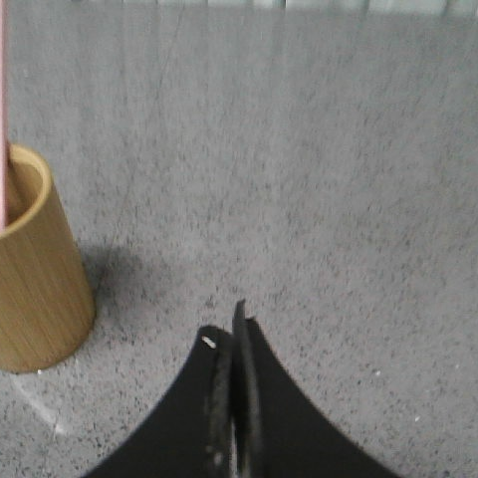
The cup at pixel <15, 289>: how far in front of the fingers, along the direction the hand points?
About 13.1 centimetres
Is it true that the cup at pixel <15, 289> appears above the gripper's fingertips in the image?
Yes
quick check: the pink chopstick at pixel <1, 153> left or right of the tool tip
Left
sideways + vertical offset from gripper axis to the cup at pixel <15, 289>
11.1 centimetres left, 4.9 centimetres down
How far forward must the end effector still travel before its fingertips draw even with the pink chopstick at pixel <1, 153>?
About 16.8 centimetres
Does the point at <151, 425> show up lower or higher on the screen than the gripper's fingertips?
Lower
